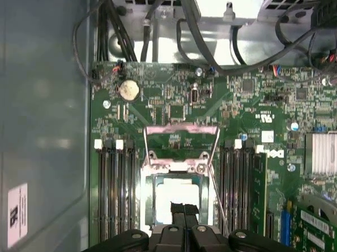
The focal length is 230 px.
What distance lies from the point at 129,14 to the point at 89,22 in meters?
0.050

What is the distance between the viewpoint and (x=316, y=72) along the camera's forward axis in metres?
0.239

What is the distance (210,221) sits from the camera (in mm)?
236

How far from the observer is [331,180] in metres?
0.239

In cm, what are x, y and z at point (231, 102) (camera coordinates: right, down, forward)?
(6.6, -2.5, 23.8)

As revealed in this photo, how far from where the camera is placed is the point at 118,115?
0.235 meters

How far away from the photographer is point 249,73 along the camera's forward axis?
238 mm

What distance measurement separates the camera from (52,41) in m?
0.161

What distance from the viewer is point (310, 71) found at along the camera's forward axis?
23.9 centimetres

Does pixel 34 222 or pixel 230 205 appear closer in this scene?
pixel 34 222

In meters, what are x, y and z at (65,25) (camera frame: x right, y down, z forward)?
(-0.083, -0.081, 0.180)

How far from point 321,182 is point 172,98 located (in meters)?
0.184

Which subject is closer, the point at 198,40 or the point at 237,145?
the point at 198,40

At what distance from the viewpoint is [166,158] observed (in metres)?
0.235

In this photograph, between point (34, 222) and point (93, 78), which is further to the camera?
point (93, 78)

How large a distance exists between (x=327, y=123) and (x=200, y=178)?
15.0 centimetres

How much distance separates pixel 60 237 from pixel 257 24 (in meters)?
0.287

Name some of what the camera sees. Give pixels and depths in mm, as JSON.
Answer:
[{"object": "cpu", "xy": [171, 193], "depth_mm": 228}, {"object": "case wall", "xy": [41, 102], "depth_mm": 148}, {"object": "white sticker", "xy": [17, 215], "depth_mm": 123}]
